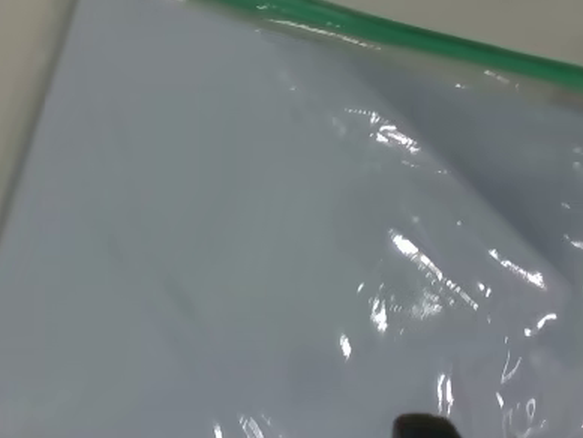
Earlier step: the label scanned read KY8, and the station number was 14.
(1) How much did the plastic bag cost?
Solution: Can't tell from the photo.
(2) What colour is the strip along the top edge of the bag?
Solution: Green.
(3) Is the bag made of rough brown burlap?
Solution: No, the bag is made of shiny, see-through plastic.
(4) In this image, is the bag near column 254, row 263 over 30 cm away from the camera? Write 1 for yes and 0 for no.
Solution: 1
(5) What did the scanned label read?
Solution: The scanned label read KY8.
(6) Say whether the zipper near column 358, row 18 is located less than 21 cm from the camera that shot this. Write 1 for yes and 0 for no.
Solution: 0
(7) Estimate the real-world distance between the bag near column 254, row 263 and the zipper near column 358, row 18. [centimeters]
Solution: 12.6
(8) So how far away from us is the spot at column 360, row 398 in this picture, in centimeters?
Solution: 38.5
